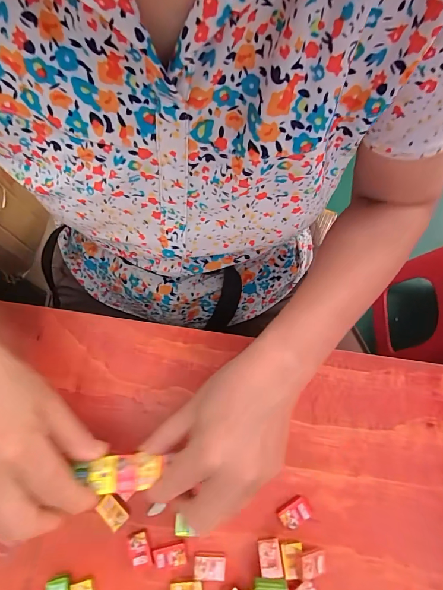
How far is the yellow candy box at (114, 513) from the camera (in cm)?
27.7
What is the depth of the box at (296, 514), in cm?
28.1
